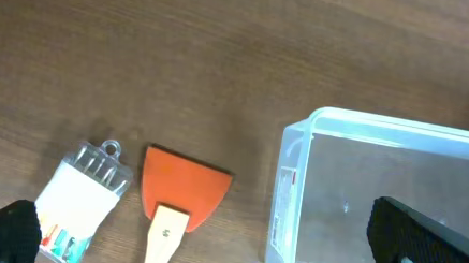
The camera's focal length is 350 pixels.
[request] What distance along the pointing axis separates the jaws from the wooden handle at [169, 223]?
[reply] about 19.0 cm
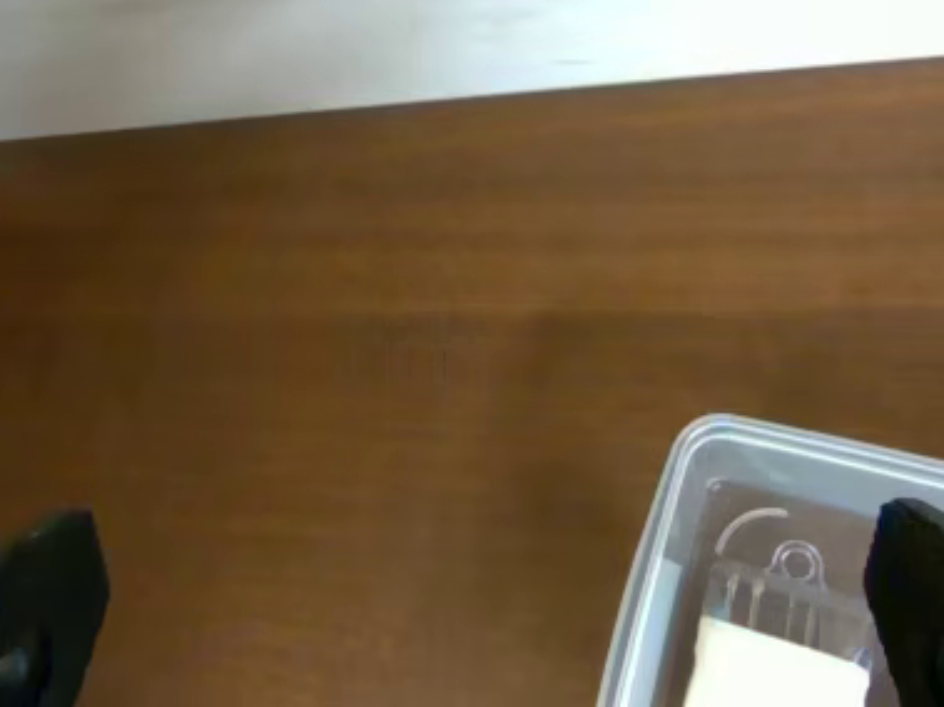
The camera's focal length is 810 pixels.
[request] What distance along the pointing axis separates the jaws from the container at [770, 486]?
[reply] about 23.3 cm
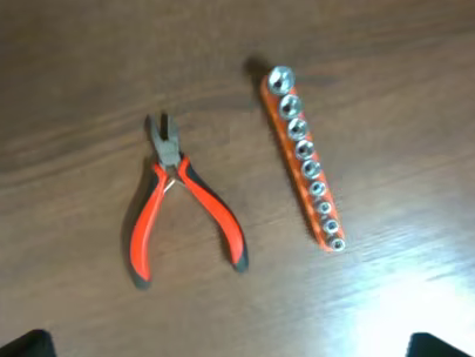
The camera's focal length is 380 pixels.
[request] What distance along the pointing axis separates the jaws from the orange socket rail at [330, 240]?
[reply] about 14.6 cm
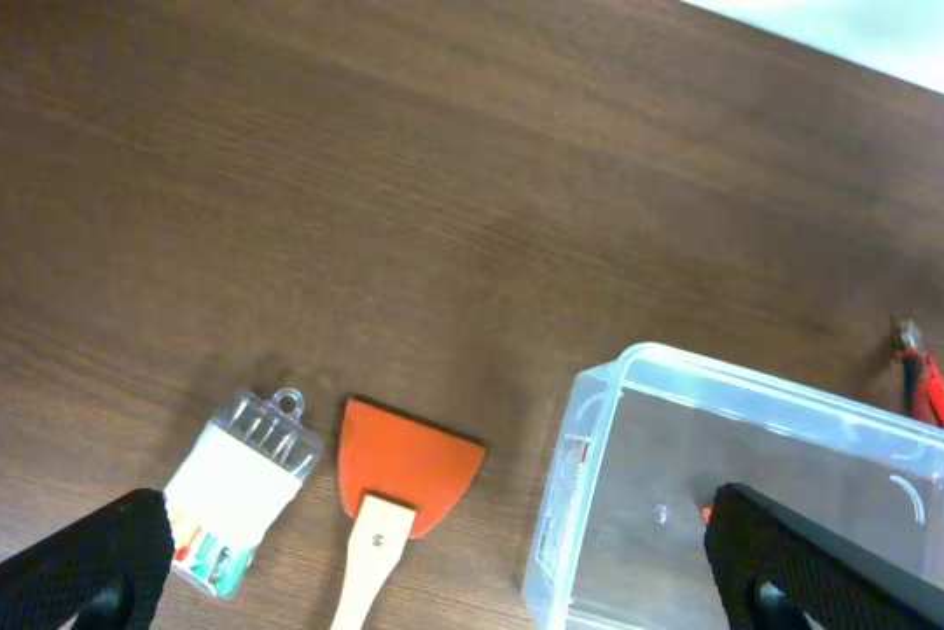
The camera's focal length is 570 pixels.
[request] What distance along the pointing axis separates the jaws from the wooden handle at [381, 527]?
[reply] about 18.9 cm
